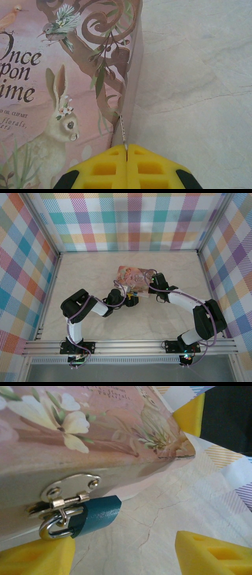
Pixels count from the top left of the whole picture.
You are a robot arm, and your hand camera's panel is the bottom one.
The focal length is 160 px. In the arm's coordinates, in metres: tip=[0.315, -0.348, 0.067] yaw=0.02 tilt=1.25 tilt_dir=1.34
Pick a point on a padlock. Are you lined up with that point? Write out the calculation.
Padlock: at (96, 513)
Where the gripper would land if lowered vertically: (89, 556)
Offset right in the picture ~ -0.024 m (measured in the arm's xy plane; from this camera angle, the point appears right of the landing spot)
Offset up in the picture ~ 0.005 m
Picture right, in the arm's axes = (cos(yaw), sin(yaw)) = (cos(0.02), sin(0.02)) = (1.000, 0.020)
Picture up, in the arm's axes = (-sin(yaw), cos(yaw)) = (-0.020, 1.000)
Move = offset right * picture right + offset up * picture up = -0.024 * (1.000, 0.020) + 0.005 * (-0.020, 1.000) = (-0.024, 0.005) m
Goal = tip + move = (0.315, -0.348) + (-0.024, 0.005) = (0.291, -0.343) m
Distance to move = sqrt((-0.024)**2 + 0.005**2) = 0.025 m
Lined up (within 0.02 m)? 0.025 >= 0.02, so no
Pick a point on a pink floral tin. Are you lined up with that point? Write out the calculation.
Pink floral tin: at (99, 425)
Where the gripper would land if lowered vertically: (89, 556)
Offset right in the picture ~ -0.043 m (measured in the arm's xy plane; from this camera angle, the point appears right of the landing spot)
Offset up in the picture ~ 0.030 m
Picture right, in the arm's axes = (cos(yaw), sin(yaw)) = (cos(0.02), sin(0.02)) = (1.000, 0.020)
Picture up, in the arm's axes = (-sin(yaw), cos(yaw)) = (-0.020, 1.000)
Move = offset right * picture right + offset up * picture up = -0.043 * (1.000, 0.020) + 0.030 * (-0.020, 1.000) = (-0.044, 0.029) m
Goal = tip + move = (0.315, -0.348) + (-0.044, 0.029) = (0.271, -0.319) m
Distance to move = sqrt((-0.044)**2 + 0.029**2) = 0.053 m
Lined up (within 0.02 m)? 0.053 >= 0.02, so no
